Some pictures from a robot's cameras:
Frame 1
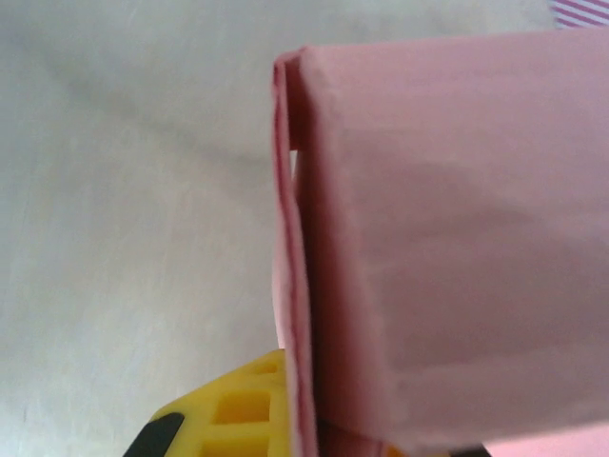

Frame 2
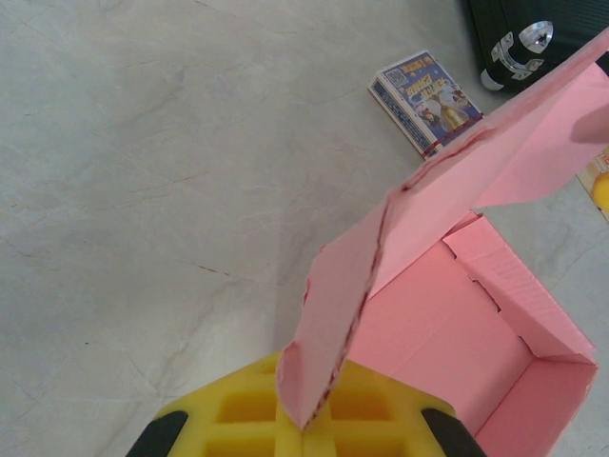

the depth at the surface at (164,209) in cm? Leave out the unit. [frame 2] 21.9
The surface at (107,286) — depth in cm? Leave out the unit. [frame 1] 15.4
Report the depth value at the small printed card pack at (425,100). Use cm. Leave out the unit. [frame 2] 27.8
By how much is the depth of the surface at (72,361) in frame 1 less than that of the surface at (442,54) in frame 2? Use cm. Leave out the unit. 17.9
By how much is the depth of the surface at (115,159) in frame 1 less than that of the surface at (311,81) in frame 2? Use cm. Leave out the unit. 13.0
